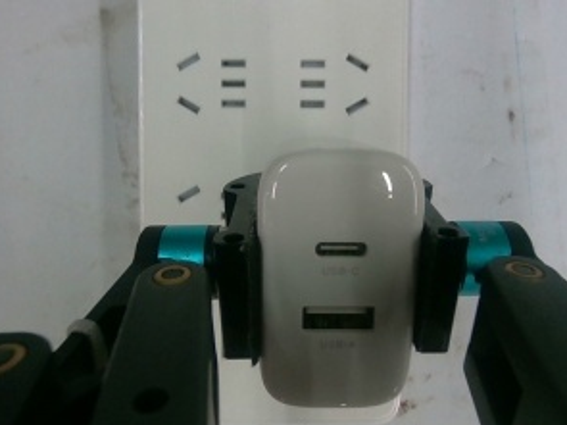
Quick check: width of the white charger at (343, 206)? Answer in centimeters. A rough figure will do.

3 centimeters

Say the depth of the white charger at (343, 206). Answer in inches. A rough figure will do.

4 inches

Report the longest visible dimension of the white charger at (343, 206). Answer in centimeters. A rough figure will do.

6 centimeters

